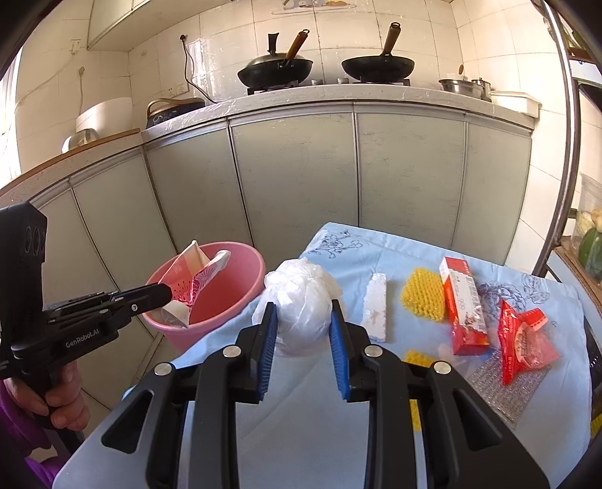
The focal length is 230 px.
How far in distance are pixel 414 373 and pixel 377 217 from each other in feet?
2.462

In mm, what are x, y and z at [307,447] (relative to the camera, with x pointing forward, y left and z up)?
(143, -5, -169)

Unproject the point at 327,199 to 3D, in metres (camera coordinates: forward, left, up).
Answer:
(0.755, -0.085, 0.159)

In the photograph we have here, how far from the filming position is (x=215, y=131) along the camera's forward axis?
0.652 meters

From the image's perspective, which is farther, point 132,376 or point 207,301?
point 132,376

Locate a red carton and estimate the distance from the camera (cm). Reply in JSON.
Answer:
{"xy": [465, 301], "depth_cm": 21.6}

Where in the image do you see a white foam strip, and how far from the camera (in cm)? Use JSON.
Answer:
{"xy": [376, 305], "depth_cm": 26.2}

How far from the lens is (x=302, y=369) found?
0.215 m

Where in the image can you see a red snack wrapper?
(523, 335)

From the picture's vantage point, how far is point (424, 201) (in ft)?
2.346

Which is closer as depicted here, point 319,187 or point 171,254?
point 319,187

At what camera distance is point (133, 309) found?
13.5 centimetres

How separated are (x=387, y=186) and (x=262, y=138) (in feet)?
1.401

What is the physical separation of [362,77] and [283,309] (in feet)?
3.105

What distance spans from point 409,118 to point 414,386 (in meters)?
0.740

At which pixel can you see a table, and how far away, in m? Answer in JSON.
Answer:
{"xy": [320, 433], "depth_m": 0.154}

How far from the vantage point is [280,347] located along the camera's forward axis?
120mm

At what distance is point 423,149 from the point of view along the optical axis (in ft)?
2.042

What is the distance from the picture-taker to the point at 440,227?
76.1cm

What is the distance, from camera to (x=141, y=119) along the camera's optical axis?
1.077 metres

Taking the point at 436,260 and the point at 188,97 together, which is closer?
the point at 436,260
